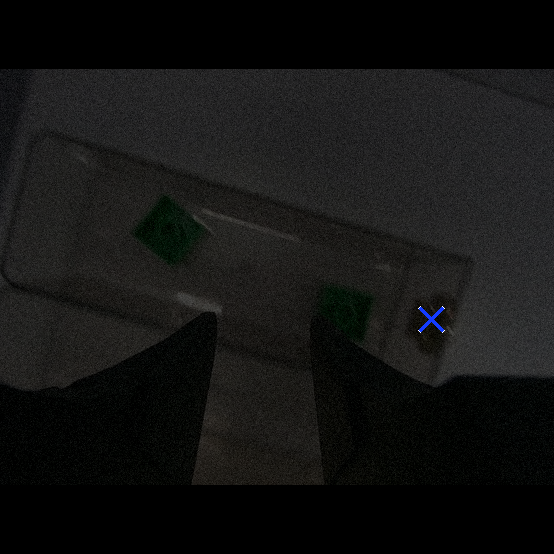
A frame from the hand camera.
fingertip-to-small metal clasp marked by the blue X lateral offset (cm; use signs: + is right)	9.7
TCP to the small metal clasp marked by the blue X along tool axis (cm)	2.6
